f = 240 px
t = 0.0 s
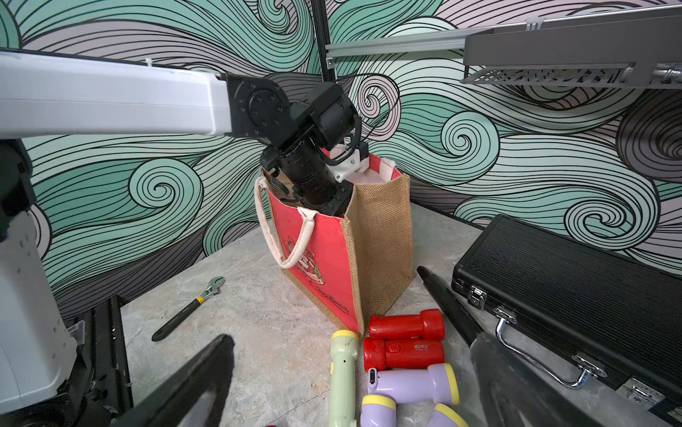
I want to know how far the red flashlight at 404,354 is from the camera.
367 mm
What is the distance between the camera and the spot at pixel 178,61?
531 mm
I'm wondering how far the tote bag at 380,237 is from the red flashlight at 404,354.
172 mm
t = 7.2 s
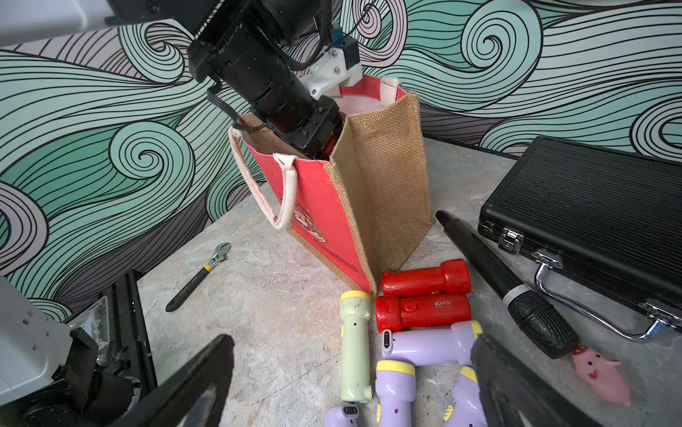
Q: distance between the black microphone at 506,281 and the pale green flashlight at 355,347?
211 mm
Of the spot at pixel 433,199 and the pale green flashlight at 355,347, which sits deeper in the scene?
the spot at pixel 433,199
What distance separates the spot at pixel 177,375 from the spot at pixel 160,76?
609 mm
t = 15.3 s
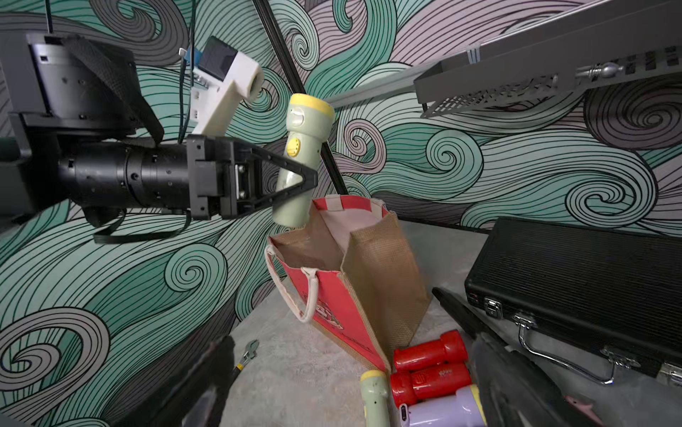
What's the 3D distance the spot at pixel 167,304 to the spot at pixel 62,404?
228 mm
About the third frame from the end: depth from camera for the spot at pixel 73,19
414 mm
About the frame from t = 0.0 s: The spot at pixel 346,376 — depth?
357 mm
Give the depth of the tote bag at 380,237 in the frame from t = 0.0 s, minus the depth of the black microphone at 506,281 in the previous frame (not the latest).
105 mm
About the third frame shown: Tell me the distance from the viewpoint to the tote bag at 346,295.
349 mm
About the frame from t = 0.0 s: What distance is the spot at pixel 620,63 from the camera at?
259 mm
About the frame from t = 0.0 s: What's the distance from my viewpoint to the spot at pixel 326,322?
455 mm
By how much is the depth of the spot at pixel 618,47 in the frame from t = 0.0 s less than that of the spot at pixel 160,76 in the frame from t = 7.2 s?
231 mm
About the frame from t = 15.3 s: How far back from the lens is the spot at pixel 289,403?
460 mm
